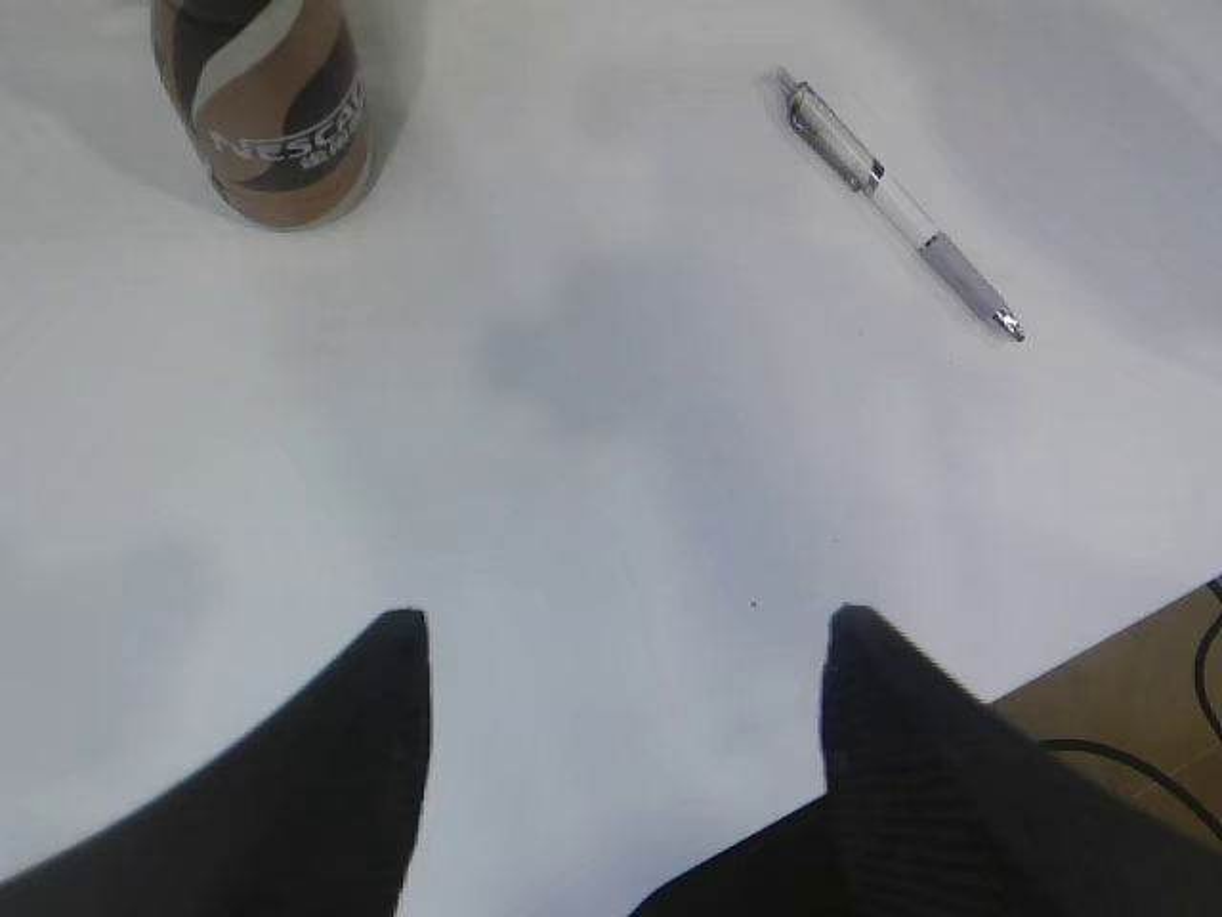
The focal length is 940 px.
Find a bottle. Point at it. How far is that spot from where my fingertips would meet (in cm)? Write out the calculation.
Where the fingertips would meet: pixel (628, 676), depth ≈ 12.0 cm
Bottle: pixel (260, 75), depth ≈ 25.8 cm
Ahead = object depth - fingertip depth = 25.8 - 12.0 = 13.8 cm
Right of the fingertips ≈ -9.8 cm
Down from the fingertips ≈ -12.8 cm
Straight-line distance = √(ahead² + right² + down²) = √(13.8² + (-9.8)² + (-12.8)²) = 21.2 cm
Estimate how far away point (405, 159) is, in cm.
35.8
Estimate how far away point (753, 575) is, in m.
0.345
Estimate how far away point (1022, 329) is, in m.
0.390
